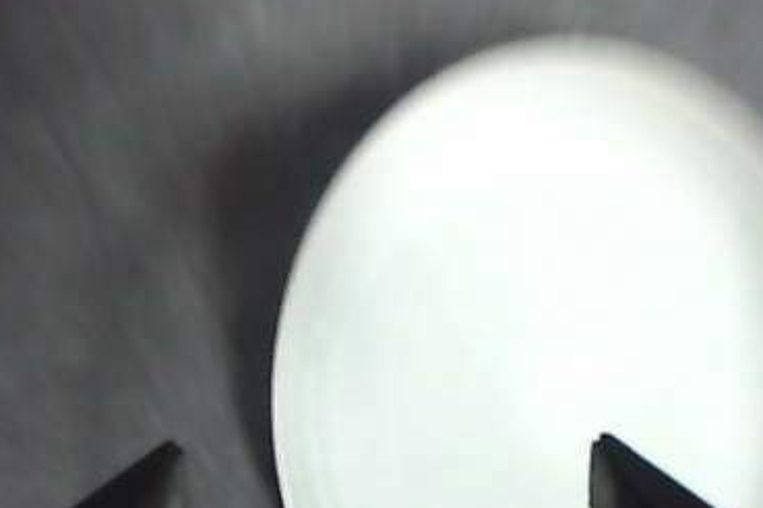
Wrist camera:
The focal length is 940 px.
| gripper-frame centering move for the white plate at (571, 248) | right: 6 centimeters / down: 3 centimeters |
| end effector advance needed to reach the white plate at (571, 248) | 17 centimeters |
